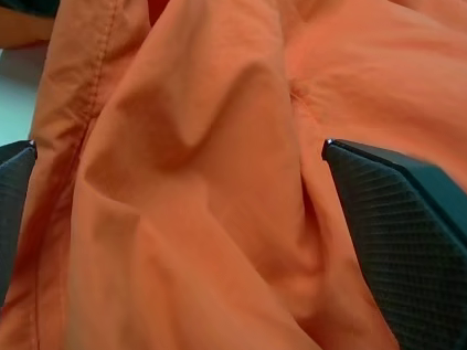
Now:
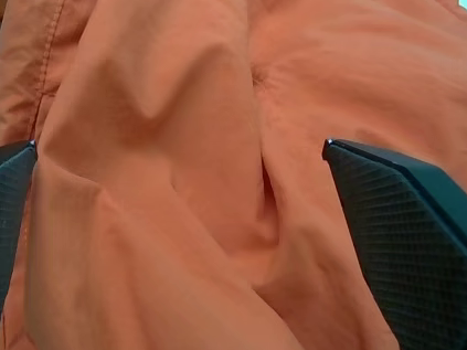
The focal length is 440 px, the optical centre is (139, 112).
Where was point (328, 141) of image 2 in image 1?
on the gripper
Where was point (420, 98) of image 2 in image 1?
out of view
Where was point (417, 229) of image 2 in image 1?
on the gripper
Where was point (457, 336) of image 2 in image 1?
on the gripper
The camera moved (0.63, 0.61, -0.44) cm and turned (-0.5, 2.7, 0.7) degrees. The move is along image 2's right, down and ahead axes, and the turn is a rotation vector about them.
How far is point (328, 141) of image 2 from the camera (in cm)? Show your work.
Match in image 1: it moves with the camera, so can't triangulate
Depth ≈ 10.3 cm
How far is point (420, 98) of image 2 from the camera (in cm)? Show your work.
Match in image 1: out of view, so can't triangulate
Depth ≈ 18.1 cm
